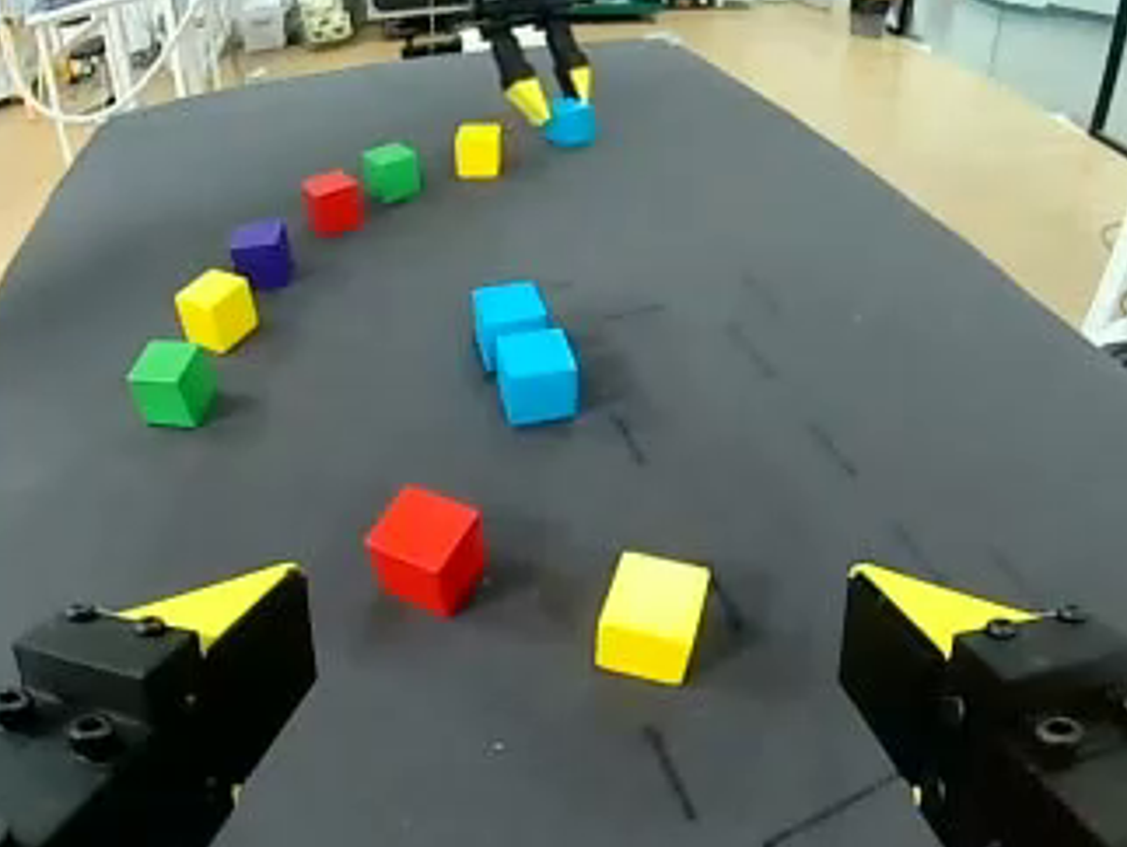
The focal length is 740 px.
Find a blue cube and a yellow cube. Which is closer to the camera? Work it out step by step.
Blue cube: pixel (537, 379), depth ≈ 31.3 cm
Yellow cube: pixel (656, 607), depth ≈ 21.7 cm
Compare the depths: 21.7 < 31.3
Closer to the camera: yellow cube
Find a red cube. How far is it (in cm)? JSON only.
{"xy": [428, 551], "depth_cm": 23.2}
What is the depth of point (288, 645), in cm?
9.3
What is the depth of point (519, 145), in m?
0.581
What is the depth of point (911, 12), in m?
4.013
